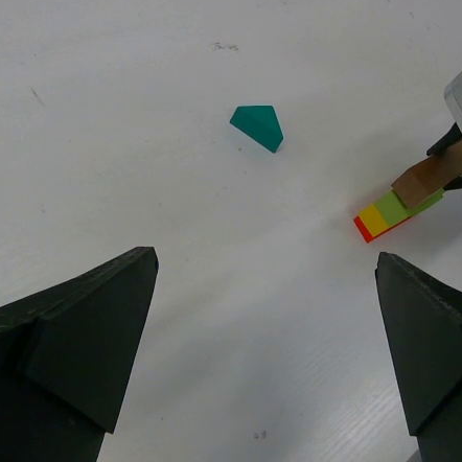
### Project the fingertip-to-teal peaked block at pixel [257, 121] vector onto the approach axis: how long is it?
199 millimetres

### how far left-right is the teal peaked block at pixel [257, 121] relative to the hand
15 millimetres left

